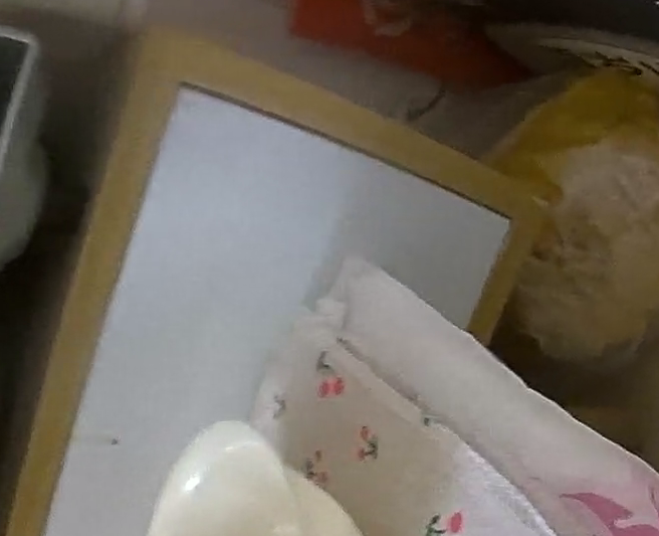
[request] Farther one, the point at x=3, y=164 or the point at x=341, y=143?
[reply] The point at x=341, y=143.
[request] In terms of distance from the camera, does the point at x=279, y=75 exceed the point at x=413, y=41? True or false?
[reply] False.
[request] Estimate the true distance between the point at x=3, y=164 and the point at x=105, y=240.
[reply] Roughly 2.7 in.
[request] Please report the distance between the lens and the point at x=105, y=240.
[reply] Roughly 10.9 in.
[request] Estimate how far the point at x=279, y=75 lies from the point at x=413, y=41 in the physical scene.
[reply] Roughly 11.9 in.
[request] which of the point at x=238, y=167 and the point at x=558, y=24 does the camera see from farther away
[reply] The point at x=558, y=24.
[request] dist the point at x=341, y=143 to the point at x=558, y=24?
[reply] Roughly 7.8 in.
